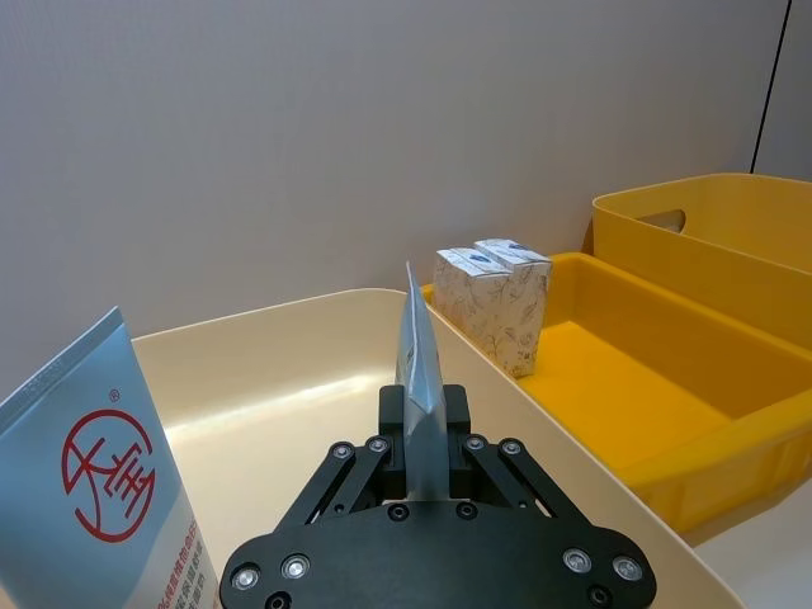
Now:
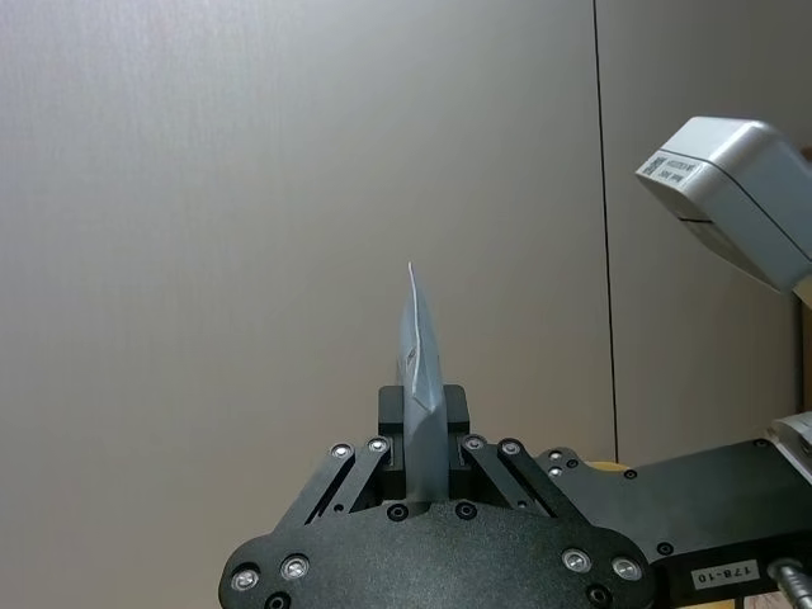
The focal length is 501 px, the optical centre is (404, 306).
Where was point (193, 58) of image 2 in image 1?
out of view
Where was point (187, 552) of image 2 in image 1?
[265, 200]
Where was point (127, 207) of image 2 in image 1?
out of view
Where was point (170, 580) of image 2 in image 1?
[250, 228]
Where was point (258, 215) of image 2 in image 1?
out of view
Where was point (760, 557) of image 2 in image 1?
out of view
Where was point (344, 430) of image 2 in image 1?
[440, 79]
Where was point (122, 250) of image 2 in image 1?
out of view
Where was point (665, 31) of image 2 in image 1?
out of view
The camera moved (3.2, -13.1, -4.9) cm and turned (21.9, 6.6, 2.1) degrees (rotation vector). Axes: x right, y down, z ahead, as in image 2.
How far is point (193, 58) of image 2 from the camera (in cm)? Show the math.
In image 1: out of view, so can't triangulate
Depth by eye ≈ 38.8 cm
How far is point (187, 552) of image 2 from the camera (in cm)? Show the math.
In image 1: (265, 200)
Lens distortion: small
Corrected for the turn = (265, 200) rotated by (-21.9, -6.6, -2.1) degrees = (200, 400)
Shift in y = 400 - 552 = -152 px
Pixels from centre = 400 - 306 = 94 px
Depth = (focal length · move down - pixels from centre · move ahead) / shift = (501 · (-13.1) - 94 · (-4.9)) / (-152) = (-6563.1 - (-460.6)) / (-152) = -6102.5 / (-152) = 40.1 cm
